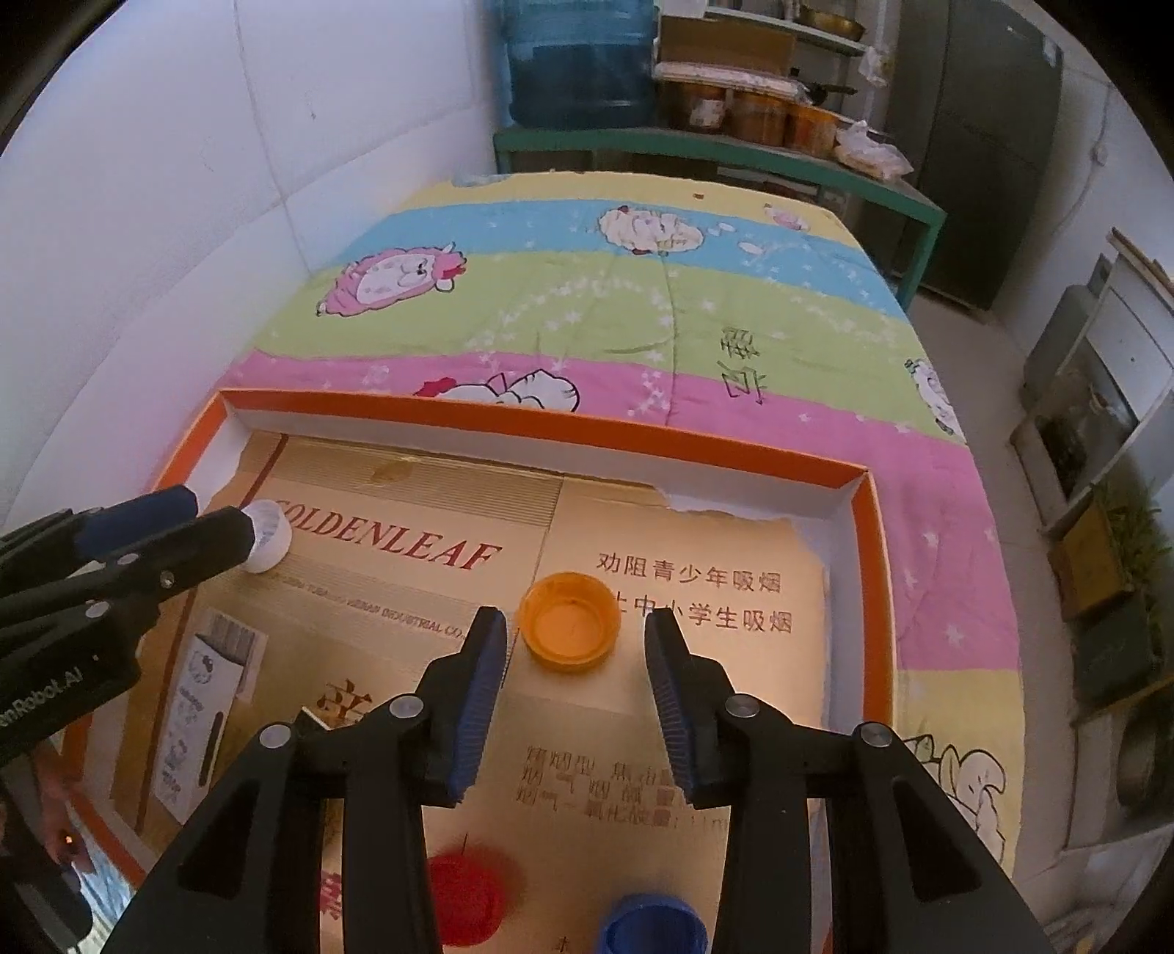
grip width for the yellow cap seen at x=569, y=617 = 30 mm
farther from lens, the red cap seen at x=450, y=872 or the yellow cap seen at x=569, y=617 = the yellow cap
